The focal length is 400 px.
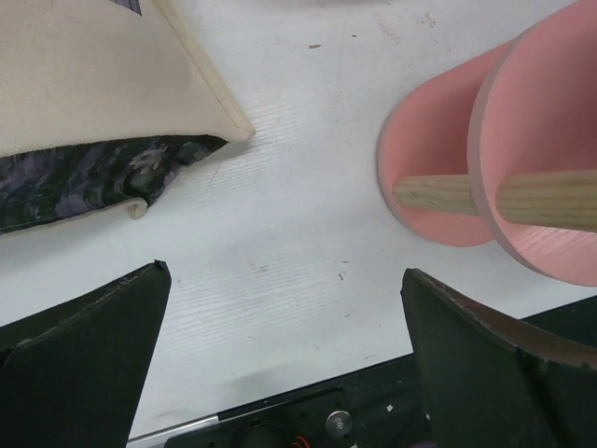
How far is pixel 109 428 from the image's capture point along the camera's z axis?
10.5 centimetres

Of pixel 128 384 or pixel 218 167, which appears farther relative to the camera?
pixel 218 167

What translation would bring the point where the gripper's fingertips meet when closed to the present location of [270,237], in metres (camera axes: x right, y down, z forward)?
(-0.023, -0.005, 0.272)

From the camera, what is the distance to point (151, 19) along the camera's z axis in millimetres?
290

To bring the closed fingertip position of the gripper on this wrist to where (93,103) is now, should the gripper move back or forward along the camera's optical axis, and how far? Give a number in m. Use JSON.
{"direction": "forward", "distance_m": 0.060}

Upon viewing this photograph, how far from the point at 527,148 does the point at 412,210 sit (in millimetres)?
186

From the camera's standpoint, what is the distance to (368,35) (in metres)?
0.419

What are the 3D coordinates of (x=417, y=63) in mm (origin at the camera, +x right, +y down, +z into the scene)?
(126, -170, 429)

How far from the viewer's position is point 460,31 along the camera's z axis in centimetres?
43.2

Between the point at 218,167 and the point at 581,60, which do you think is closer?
the point at 581,60

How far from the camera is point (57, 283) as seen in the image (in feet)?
1.293

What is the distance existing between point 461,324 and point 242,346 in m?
0.362

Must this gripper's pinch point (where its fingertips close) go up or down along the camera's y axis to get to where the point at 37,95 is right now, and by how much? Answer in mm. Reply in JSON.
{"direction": "up", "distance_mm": 77}

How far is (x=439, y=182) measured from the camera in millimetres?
330

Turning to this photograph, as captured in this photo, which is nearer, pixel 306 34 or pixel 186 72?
pixel 186 72

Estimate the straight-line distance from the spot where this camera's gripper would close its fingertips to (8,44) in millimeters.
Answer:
155

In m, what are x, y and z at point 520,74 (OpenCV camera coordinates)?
(0.126, -0.085, 0.230)

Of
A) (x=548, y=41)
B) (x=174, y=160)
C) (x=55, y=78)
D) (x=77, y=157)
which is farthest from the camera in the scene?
(x=174, y=160)

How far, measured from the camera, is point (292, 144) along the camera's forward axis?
0.416 m

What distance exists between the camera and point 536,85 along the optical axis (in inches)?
9.11

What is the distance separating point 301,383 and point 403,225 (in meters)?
0.205

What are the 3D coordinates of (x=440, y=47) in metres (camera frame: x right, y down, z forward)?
(0.152, -0.189, 0.431)

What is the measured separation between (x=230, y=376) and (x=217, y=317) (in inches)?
2.61

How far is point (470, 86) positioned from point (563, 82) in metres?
0.202

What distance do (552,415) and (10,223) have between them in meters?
0.321

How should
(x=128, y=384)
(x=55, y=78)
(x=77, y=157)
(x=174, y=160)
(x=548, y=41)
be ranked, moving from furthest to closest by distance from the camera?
(x=174, y=160), (x=77, y=157), (x=548, y=41), (x=55, y=78), (x=128, y=384)

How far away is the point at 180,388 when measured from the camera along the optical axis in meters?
0.421
